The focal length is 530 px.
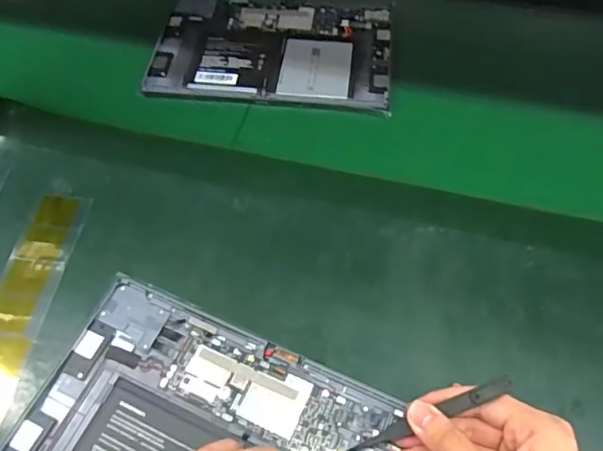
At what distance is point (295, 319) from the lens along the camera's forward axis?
1.331 feet

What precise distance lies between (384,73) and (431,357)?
0.301m

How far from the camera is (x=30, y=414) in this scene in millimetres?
352

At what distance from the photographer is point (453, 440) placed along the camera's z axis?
0.965 feet

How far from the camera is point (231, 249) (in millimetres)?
440

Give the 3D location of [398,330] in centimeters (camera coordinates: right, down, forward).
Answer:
(7.4, 8.0, 40.1)

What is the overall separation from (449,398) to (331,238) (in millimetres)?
167

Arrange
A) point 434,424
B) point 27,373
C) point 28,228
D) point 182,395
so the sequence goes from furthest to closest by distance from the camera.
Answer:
point 28,228 > point 27,373 > point 182,395 > point 434,424

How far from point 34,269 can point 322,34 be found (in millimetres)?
378

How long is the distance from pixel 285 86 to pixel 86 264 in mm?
259

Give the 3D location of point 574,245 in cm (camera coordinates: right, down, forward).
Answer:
(22.2, 1.6, 42.5)

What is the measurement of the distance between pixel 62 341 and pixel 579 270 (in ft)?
1.337

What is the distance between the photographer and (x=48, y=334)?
1.338 ft

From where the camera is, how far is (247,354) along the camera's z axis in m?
0.370

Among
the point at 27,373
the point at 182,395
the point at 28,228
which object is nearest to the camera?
the point at 182,395

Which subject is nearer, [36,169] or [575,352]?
[575,352]

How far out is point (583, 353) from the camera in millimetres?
386

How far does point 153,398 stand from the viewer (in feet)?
1.168

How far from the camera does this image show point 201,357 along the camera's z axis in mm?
369

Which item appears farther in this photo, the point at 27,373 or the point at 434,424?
the point at 27,373

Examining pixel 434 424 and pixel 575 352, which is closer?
pixel 434 424

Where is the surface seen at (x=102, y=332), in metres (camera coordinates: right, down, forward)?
(-0.143, 0.077, 0.381)

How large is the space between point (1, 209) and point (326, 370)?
12.78 inches
